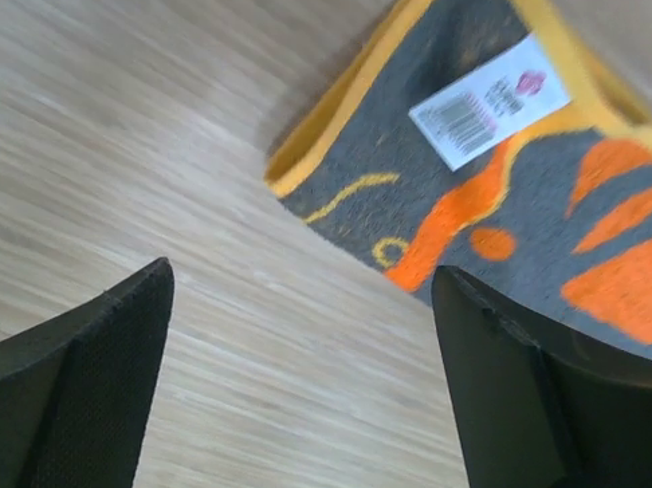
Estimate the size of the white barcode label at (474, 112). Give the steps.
Actual span: about 4.8 cm
Opposite edges: (429, 140), (551, 67)
Span in pixels = sqrt((551 - 429)^2 + (140 - 67)^2) = 142 px
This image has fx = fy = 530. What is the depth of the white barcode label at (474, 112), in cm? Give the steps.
Distance = focal length * actual span / span in pixels = 530 * 4.8 / 142 = 17.9 cm
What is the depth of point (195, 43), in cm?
18.5
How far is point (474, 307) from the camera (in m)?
0.11
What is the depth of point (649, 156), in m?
0.23
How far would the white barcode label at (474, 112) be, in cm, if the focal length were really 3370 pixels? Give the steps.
Distance = focal length * actual span / span in pixels = 3370 * 4.8 / 142 = 113.9 cm
